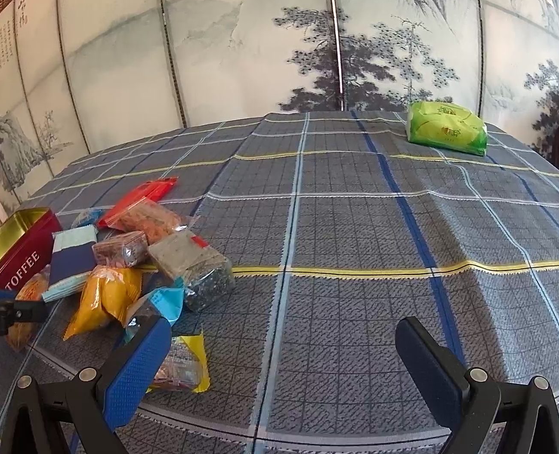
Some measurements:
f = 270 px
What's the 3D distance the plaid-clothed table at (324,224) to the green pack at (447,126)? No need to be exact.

About 287 mm

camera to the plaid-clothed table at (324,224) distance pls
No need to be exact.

About 222 mm

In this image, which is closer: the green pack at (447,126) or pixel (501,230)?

Pixel (501,230)

